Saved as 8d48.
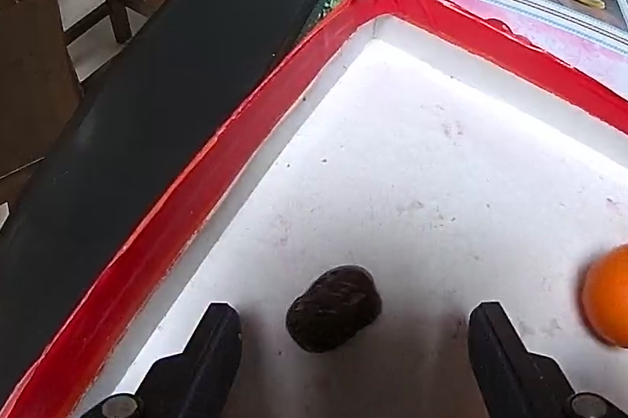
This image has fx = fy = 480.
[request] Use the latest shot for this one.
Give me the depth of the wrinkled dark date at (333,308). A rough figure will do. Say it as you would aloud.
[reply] one hundred twenty-two millimetres
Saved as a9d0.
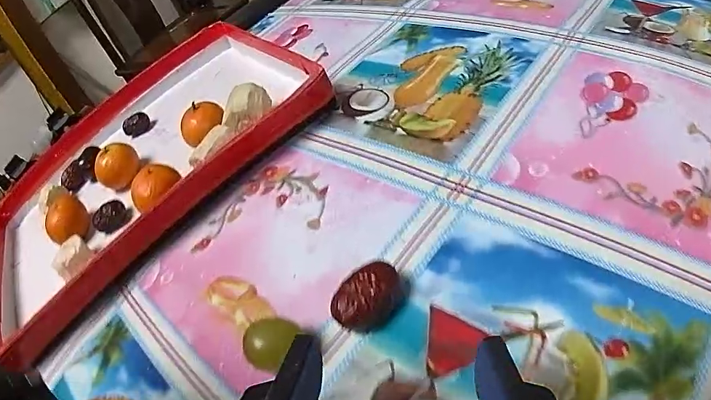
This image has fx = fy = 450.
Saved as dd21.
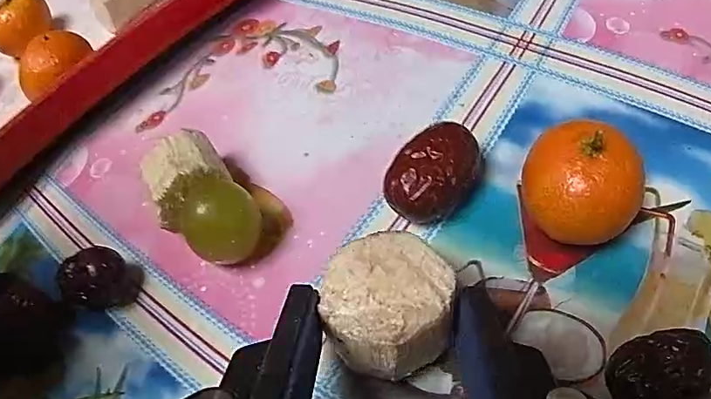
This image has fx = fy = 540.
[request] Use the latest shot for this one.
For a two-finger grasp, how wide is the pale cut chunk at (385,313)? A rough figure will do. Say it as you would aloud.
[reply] twenty-nine millimetres
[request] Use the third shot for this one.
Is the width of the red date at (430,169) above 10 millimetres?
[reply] yep
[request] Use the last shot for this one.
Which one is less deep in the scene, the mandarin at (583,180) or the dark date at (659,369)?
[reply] the dark date
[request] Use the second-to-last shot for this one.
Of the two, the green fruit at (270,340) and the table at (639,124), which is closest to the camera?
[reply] the green fruit
